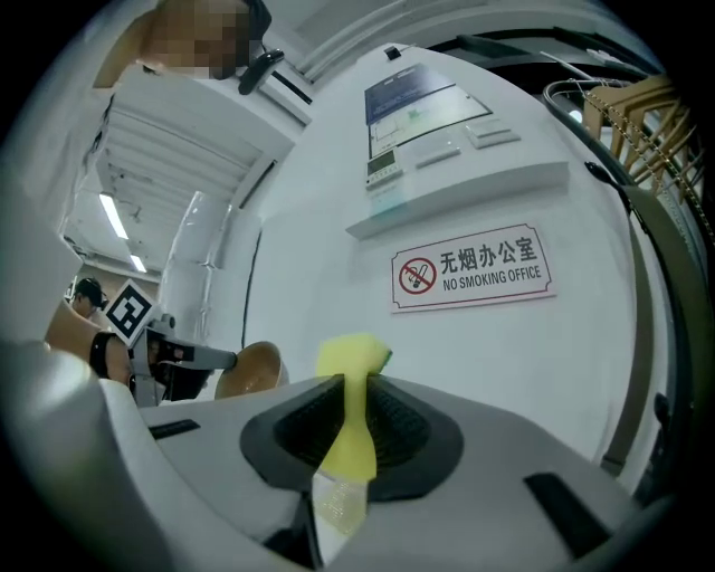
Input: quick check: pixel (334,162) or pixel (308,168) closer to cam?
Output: Pixel (334,162).
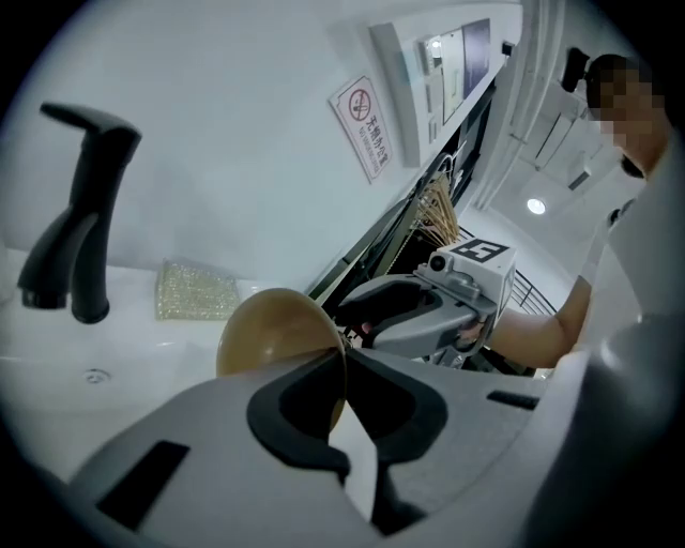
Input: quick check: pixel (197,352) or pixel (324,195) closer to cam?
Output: Pixel (197,352).
